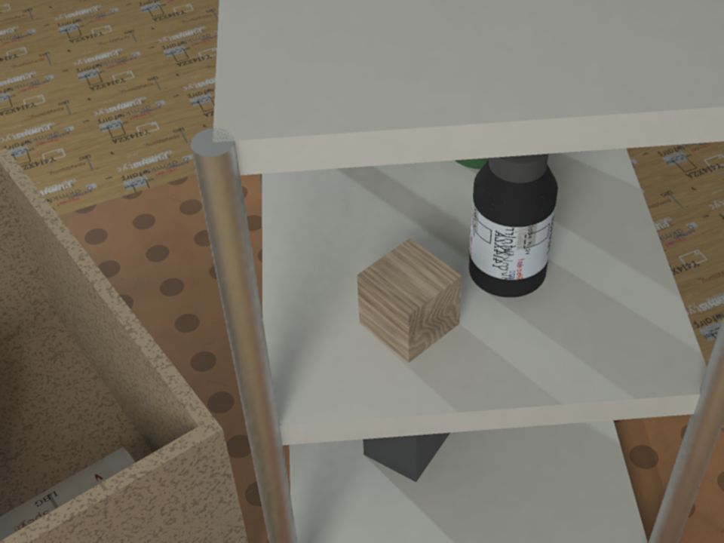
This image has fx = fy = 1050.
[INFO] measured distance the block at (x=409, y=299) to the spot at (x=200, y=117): 177.5 cm.
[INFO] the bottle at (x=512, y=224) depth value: 54.7 cm.
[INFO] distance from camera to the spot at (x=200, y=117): 224.2 cm.
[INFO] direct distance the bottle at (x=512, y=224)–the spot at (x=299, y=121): 17.8 cm.
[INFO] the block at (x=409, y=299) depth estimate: 53.9 cm.
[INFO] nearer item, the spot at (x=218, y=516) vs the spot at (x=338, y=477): The spot at (x=218, y=516).
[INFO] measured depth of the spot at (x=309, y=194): 65.3 cm.
